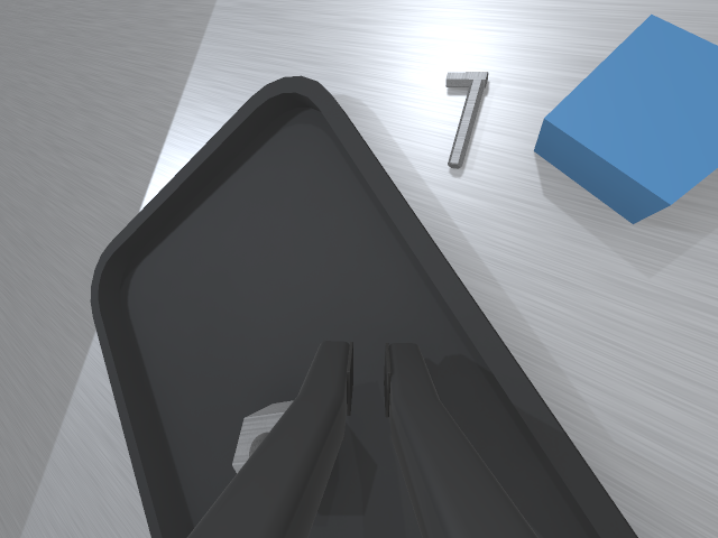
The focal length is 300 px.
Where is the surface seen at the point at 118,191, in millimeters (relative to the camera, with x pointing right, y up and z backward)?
(-153, 50, -193)

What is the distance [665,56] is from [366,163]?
8.2 centimetres

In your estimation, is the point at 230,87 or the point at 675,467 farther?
the point at 230,87

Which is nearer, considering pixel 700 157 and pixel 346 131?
pixel 700 157

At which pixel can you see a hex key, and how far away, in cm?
(468, 111), 10.7 cm

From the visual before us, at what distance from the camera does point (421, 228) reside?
0.330 feet

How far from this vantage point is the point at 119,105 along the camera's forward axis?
0.201m

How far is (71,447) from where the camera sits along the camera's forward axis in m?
0.188

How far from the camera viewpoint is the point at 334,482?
0.380 feet

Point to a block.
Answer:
(640, 121)

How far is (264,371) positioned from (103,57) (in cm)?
25.2

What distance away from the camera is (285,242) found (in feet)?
0.442

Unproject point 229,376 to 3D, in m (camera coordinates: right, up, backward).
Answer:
(-0.060, -0.050, -0.140)

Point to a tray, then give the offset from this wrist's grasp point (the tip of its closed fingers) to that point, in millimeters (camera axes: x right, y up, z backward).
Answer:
(290, 281), offset (-33, 25, -33)

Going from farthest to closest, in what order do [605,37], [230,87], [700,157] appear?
[230,87] > [605,37] > [700,157]

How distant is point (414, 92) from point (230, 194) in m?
0.097

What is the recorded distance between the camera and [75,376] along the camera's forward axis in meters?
0.193

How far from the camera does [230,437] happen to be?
5.39 inches

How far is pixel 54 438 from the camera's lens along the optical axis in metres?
0.196

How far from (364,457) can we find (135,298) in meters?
0.152
